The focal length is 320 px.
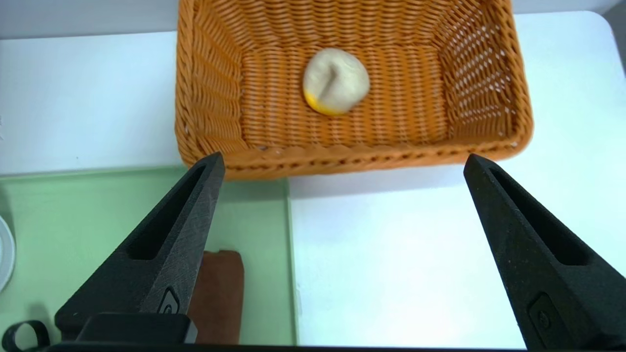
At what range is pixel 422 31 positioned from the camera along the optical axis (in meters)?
0.345

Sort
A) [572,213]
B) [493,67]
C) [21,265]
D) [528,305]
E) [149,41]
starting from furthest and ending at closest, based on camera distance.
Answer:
1. [149,41]
2. [572,213]
3. [21,265]
4. [493,67]
5. [528,305]

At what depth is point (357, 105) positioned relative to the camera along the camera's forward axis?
0.341m

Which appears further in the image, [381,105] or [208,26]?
[381,105]

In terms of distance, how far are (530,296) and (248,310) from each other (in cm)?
27.9

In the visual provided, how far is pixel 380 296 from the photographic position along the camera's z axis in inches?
12.48

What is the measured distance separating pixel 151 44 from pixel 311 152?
24.9cm

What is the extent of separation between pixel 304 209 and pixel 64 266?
24.5 cm

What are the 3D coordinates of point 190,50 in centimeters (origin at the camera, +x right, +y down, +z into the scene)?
(-10.6, -10.7, 26.6)

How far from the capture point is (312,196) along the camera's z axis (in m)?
0.337

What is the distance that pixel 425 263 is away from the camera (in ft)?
1.067

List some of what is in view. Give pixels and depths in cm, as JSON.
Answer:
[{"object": "orange basket", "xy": [210, 97], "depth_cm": 28.8}, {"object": "bun", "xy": [336, 81], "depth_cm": 30.7}]

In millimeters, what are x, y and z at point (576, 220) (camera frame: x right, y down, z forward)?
(282, 46, 339)

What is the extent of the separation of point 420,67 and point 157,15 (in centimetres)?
29.7

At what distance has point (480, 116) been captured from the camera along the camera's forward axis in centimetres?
30.1

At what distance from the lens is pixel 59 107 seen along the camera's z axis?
34.8cm

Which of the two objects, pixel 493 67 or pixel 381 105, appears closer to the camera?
pixel 493 67

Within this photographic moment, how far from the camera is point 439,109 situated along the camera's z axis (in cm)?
34.0
